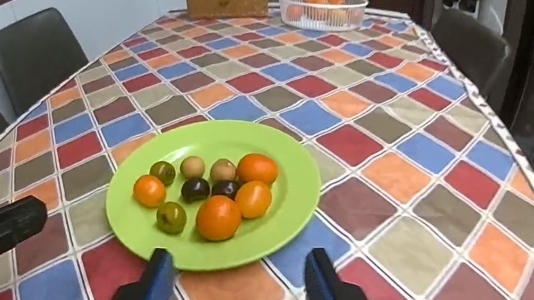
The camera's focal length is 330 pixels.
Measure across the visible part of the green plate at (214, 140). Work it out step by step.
Real span ≈ 21.4 cm
Opposite edges: (112, 229), (313, 162)
Span in the image = √((313 - 112)² + (229 - 162)²) = 212 px
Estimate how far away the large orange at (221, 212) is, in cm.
28.0
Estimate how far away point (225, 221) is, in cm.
27.3
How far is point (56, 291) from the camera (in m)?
0.253
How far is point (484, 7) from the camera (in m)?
1.420
